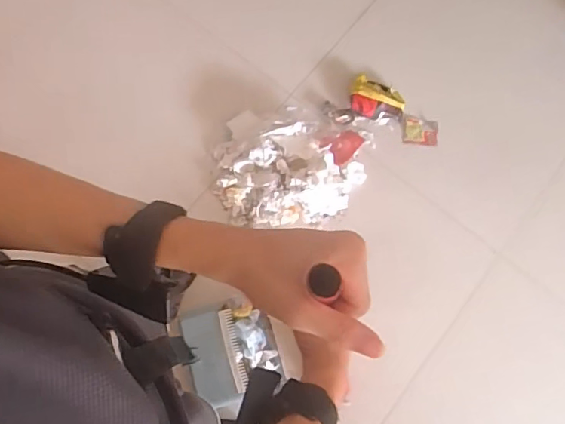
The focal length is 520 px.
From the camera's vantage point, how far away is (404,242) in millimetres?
1653

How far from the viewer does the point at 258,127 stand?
5.140 ft

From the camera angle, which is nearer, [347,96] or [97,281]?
[97,281]

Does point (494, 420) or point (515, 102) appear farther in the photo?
point (515, 102)

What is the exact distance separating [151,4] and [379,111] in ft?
2.667

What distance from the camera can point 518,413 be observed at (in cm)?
148.8

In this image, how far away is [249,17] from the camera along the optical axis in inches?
74.63

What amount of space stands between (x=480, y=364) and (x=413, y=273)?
12.67 inches

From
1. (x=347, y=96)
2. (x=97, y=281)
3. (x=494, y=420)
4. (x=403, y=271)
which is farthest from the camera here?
(x=347, y=96)

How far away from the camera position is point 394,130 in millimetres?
1653

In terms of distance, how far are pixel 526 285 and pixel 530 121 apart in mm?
617

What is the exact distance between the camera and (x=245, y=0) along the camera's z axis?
1.879 m

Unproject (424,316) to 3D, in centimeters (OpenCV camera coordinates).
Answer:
(43.7, 32.3, 162.2)

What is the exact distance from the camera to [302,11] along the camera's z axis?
1.902 metres

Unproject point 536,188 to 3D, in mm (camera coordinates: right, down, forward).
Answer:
(843, -79, 1765)

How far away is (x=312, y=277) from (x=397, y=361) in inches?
53.51

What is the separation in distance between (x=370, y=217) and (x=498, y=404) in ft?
2.106

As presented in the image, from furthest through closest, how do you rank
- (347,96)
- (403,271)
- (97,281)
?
(347,96)
(403,271)
(97,281)

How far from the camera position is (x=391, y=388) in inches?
60.63

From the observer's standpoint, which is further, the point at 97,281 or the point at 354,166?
the point at 354,166

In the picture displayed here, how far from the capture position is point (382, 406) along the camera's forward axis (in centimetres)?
152.0

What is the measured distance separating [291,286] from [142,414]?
0.402 ft

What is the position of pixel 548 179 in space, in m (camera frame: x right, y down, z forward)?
(0.889, -0.108, 1.785)
